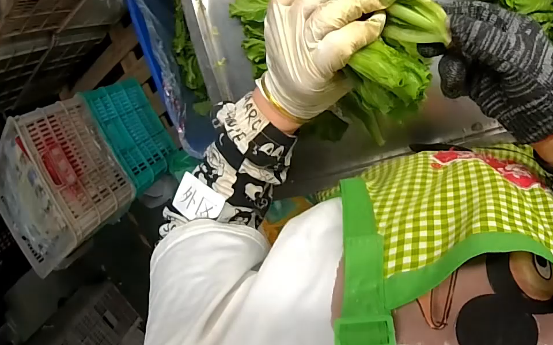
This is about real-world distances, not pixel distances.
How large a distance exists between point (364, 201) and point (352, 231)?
0.122 feet

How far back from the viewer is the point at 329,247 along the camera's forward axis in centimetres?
25.6

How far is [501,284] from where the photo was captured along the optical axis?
0.578 ft

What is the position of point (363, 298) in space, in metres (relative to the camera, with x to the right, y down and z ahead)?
(0.044, 0.072, 0.185)

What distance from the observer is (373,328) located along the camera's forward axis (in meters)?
0.165

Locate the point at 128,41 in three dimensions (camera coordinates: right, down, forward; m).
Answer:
(-0.660, -0.497, 1.335)

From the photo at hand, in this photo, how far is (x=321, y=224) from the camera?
0.283 meters

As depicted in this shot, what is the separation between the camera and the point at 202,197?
1.144 feet

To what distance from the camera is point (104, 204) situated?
1035mm

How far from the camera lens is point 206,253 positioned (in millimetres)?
288

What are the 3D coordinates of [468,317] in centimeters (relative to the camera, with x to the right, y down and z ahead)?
(10.1, 8.9, 16.9)

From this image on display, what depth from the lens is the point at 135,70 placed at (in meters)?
1.403

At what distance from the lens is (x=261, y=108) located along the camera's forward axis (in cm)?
31.4
